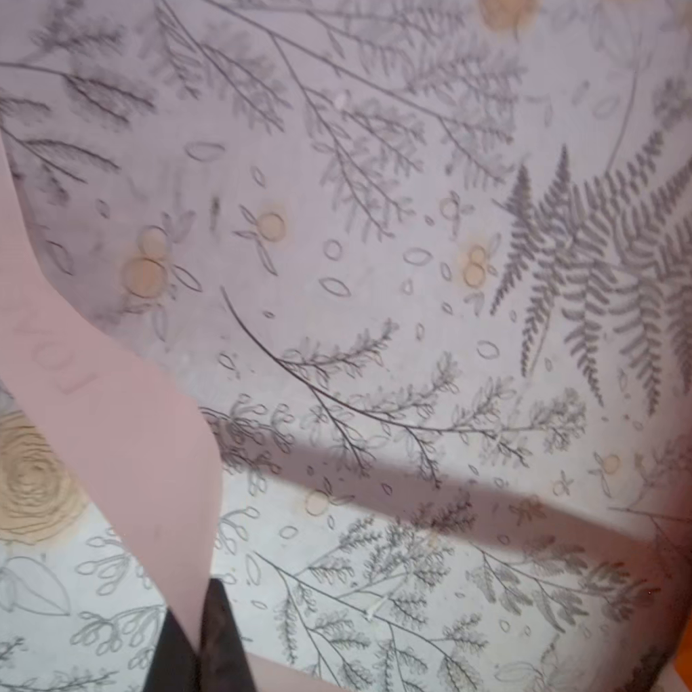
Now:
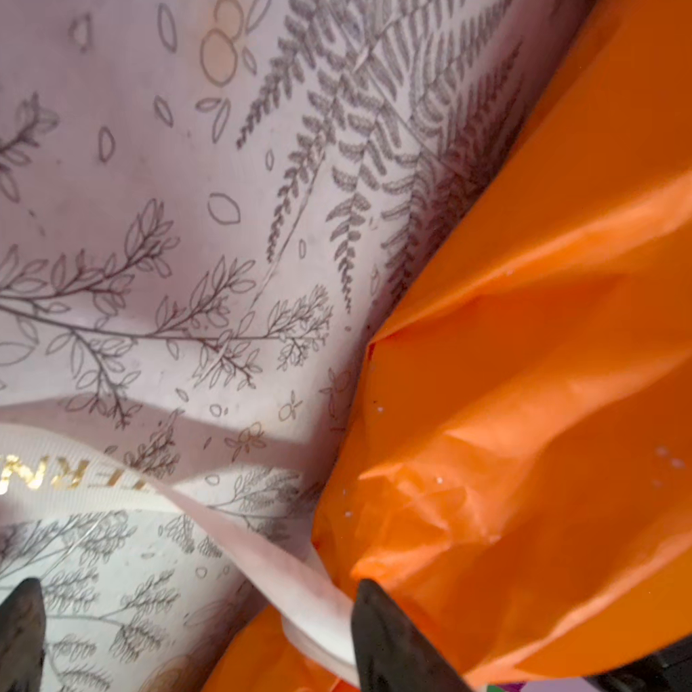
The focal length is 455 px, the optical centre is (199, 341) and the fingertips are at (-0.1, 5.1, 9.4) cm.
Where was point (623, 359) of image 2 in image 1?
out of view
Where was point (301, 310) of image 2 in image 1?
[556, 407]
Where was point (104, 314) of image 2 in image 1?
[422, 418]
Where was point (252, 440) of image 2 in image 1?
[532, 509]
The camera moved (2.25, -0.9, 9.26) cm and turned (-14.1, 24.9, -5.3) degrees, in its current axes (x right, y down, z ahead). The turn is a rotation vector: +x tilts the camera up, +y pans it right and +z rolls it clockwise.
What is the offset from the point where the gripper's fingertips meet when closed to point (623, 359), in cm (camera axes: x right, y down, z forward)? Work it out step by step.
In image 1: out of view, so can't triangulate
Depth by eye ≈ 11.1 cm
Right of the camera = (x - centre x) · depth / focal length = (623 - 199) · 11.1 / 455 = 10.3 cm
Down from the camera = (y - centre y) · depth / focal length = (359 - 341) · 11.1 / 455 = 0.4 cm
From the fingertips = (right, down, depth) - fingertips = (10.3, 0.4, 11.1) - (-0.1, 5.1, 9.4) = (10.4, -4.7, 1.7) cm
Between the fingers? no
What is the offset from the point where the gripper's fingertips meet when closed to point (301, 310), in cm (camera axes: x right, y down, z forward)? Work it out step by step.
In image 1: (556, 407)
Lens distortion: small
Without the rotation = (556, 407) rotated by (14.1, -24.9, 5.3) degrees = (303, 309)
Shift in x = 303 - 301 = 2 px, too small to triangulate
Depth by eye ≈ 13.0 cm
Right of the camera = (x - centre x) · depth / focal length = (301 - 199) · 13.0 / 455 = 2.9 cm
Down from the camera = (y - centre y) · depth / focal length = (310 - 341) · 13.0 / 455 = -0.9 cm
From the fingertips = (right, down, depth) - fingertips = (2.9, -0.9, 13.0) - (-0.1, 5.1, 9.4) = (3.0, -6.0, 3.6) cm
Between the fingers? no
